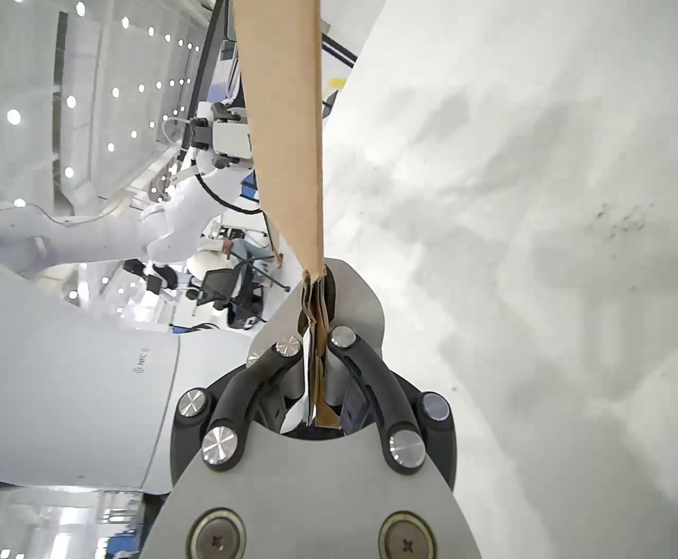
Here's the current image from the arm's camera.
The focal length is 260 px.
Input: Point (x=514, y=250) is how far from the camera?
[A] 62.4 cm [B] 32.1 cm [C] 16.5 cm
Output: C
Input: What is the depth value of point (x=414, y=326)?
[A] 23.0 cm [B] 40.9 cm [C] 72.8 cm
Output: A
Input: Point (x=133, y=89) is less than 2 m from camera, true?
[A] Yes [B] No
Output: B
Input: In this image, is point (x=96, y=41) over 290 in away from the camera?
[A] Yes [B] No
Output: B
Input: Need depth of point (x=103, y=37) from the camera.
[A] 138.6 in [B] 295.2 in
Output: A
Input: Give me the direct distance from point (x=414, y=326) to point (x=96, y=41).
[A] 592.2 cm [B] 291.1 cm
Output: A
